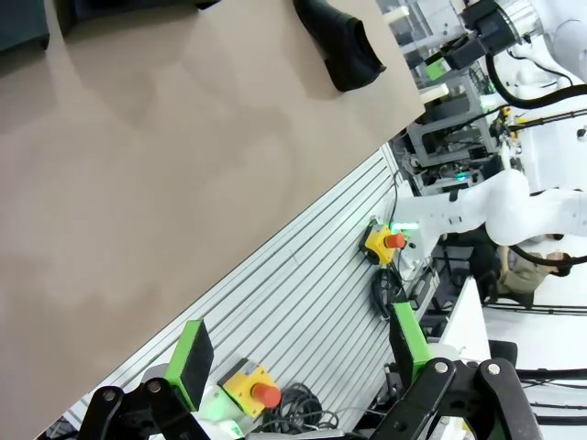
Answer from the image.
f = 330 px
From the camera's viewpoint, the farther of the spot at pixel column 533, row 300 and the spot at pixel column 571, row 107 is the spot at pixel column 533, row 300.
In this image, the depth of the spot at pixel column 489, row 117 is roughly 2.03 m.
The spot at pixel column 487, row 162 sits 2.38 m from the camera.
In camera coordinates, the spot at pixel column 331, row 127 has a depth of 0.61 m.
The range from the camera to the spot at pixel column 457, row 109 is 2.23 m.
